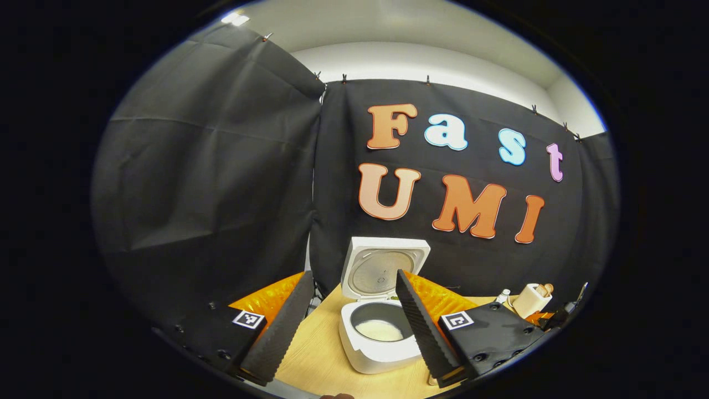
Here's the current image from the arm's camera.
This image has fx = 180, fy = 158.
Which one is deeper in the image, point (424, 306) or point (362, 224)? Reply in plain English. It's point (362, 224).
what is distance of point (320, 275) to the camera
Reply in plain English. The camera is 127.3 centimetres from point (320, 275).
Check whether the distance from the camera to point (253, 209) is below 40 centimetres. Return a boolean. false
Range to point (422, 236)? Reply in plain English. Estimated at 90.8 centimetres.
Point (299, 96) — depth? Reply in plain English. The depth is 89.4 centimetres.
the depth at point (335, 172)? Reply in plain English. It's roughly 116.3 centimetres from the lens.
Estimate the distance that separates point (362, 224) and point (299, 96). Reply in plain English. Looks like 100.9 centimetres.
